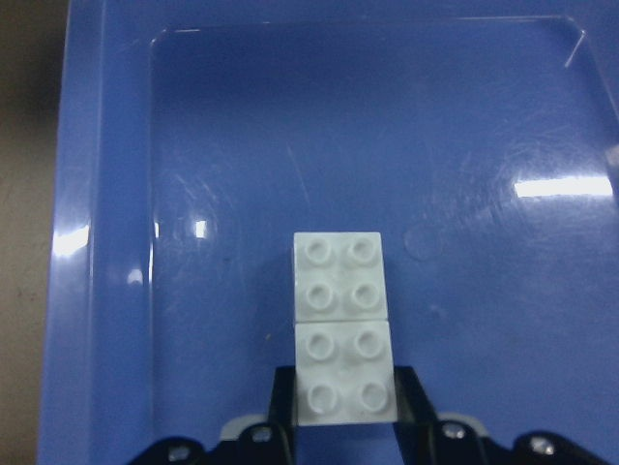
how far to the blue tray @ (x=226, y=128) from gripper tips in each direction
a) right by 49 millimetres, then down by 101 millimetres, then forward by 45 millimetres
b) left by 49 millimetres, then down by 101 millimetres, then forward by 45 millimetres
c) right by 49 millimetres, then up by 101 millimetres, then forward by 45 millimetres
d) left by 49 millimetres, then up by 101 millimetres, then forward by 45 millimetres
d) left by 49 millimetres, then up by 101 millimetres, then forward by 45 millimetres

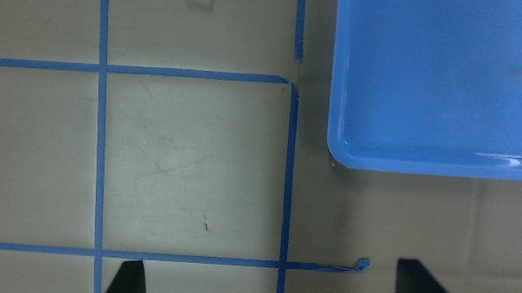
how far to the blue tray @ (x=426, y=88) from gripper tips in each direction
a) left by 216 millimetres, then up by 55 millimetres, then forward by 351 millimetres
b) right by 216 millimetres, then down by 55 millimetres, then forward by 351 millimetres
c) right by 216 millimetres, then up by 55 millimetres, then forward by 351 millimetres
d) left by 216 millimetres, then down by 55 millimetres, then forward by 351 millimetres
c) right by 216 millimetres, then up by 55 millimetres, then forward by 351 millimetres

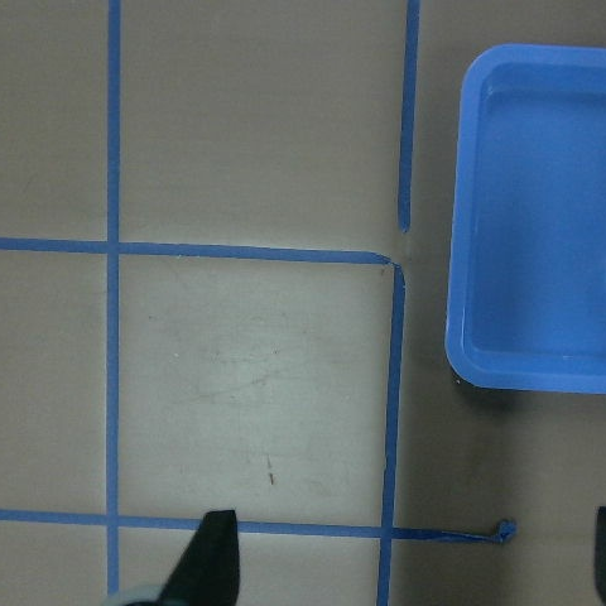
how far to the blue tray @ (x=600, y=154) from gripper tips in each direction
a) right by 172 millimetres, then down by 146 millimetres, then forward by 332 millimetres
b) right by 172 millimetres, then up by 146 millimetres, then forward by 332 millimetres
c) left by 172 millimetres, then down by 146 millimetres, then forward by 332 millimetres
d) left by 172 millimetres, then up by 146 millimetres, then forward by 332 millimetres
b) right by 172 millimetres, then up by 146 millimetres, then forward by 332 millimetres

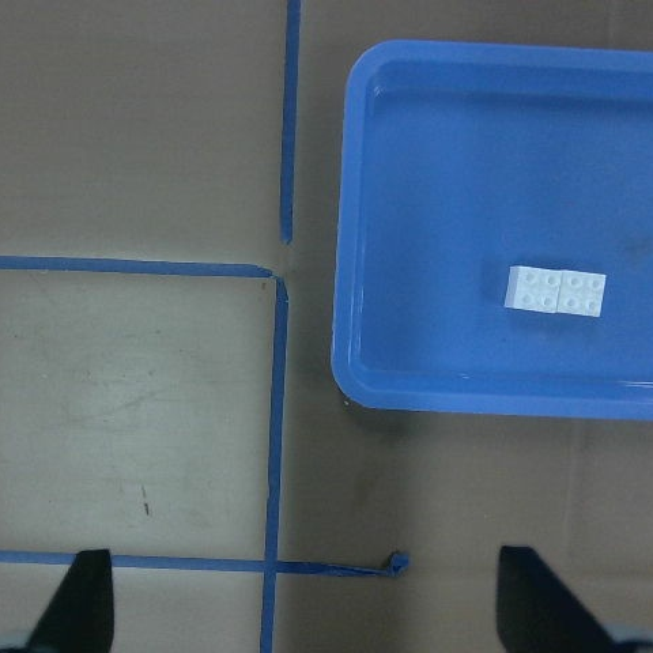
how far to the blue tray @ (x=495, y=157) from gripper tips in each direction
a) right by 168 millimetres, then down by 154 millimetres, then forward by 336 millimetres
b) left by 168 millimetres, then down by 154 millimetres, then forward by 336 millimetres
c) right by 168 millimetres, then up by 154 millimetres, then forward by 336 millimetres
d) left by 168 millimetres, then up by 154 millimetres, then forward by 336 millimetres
c) right by 168 millimetres, then up by 154 millimetres, then forward by 336 millimetres

